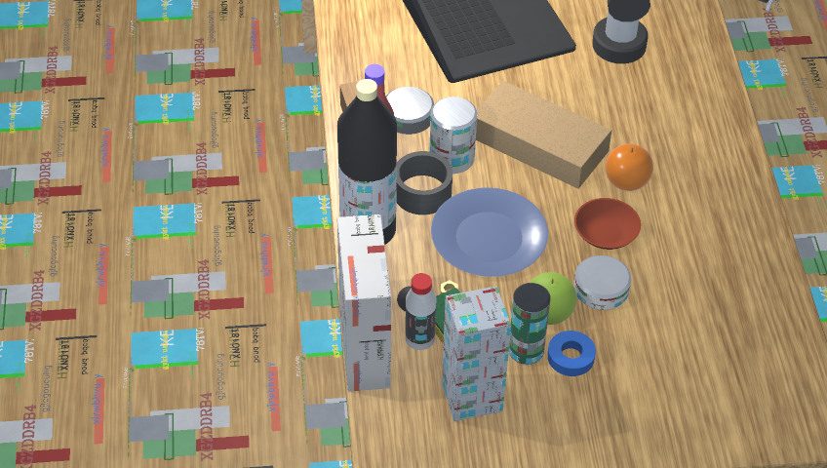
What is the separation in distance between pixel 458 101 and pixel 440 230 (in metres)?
0.213

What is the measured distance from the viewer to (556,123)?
2740mm

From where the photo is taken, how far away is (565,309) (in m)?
2.492

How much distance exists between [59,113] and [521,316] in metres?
1.632

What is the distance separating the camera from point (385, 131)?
2455mm

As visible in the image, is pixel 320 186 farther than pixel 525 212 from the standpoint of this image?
Yes

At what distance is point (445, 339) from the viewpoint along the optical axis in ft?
7.774

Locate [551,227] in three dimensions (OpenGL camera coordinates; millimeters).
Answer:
(218, 10, -2662)

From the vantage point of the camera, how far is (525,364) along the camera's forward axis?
2.482m

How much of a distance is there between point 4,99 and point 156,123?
348 millimetres

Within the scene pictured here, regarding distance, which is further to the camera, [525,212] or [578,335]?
[525,212]

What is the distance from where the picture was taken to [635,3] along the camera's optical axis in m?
2.808

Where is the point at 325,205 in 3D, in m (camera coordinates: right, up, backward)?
(-0.185, 0.060, -3.527)

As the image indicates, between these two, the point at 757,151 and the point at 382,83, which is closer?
the point at 382,83

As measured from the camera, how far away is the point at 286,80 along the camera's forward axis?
376.8 centimetres

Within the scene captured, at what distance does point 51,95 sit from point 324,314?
0.871 meters

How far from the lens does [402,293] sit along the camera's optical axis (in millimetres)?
2525
